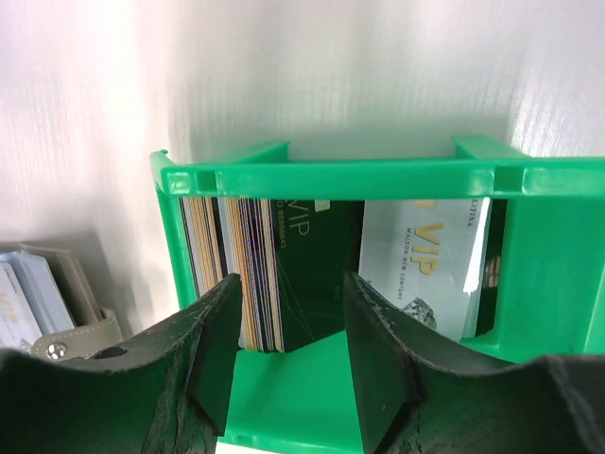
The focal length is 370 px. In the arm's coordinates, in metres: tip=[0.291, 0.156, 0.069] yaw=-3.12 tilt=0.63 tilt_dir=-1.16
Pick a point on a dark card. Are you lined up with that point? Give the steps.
Dark card: at (317, 259)
Where the gripper would land if lowered straight down: (309, 256)
Offset right in the image ≈ 0.003 m
Offset up in the image ≈ -0.002 m
Image right, in the arm's axes = (cos(yaw), sin(yaw)) = (cos(-3.12), sin(-3.12)) = (-1.000, -0.022)
Image up, in the arm's axes = (-sin(yaw), cos(yaw)) = (0.022, -1.000)
Move = offset right · image right + offset up · image up = 0.003 · (-1.000, -0.022) + (-0.002) · (0.022, -1.000) = (-0.003, 0.002) m
Target = tip + move = (0.291, 0.156) + (-0.003, 0.002) = (0.288, 0.158) m
Length of the move = √((-0.003)² + 0.002²) = 0.004 m
Lined up (within 0.02 m)? 0.004 < 0.02, so yes
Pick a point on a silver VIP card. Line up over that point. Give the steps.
Silver VIP card: at (425, 255)
Where the gripper would land if lowered straight down: (309, 256)
Offset right in the image ≈ 0.053 m
Offset up in the image ≈ 0.002 m
Image right, in the arm's axes = (cos(yaw), sin(yaw)) = (cos(-3.12), sin(-3.12)) = (-1.000, -0.022)
Image up, in the arm's axes = (-sin(yaw), cos(yaw)) = (0.022, -1.000)
Move = offset right · image right + offset up · image up = 0.053 · (-1.000, -0.022) + 0.002 · (0.022, -1.000) = (-0.053, -0.003) m
Target = tip + move = (0.291, 0.156) + (-0.053, -0.003) = (0.238, 0.153) m
Length of the move = √((-0.053)² + (-0.003)²) = 0.053 m
Lined up before the move (within 0.02 m)? 0.053 ≥ 0.02, so no
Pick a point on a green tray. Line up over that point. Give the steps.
Green tray: at (378, 175)
Where the gripper would land if lowered straight down: (309, 256)
Offset right in the image ≈ 0.031 m
Offset up in the image ≈ 0.047 m
Image right, in the arm's axes = (cos(yaw), sin(yaw)) = (cos(-3.12), sin(-3.12)) = (-1.000, -0.022)
Image up, in the arm's axes = (-sin(yaw), cos(yaw)) = (0.022, -1.000)
Move = offset right · image right + offset up · image up = 0.031 · (-1.000, -0.022) + 0.047 · (0.022, -1.000) = (-0.030, -0.048) m
Target = tip + move = (0.291, 0.156) + (-0.030, -0.048) = (0.261, 0.108) m
Length of the move = √((-0.030)² + (-0.048)²) = 0.057 m
Lined up before the move (within 0.02 m)? 0.057 ≥ 0.02, so no
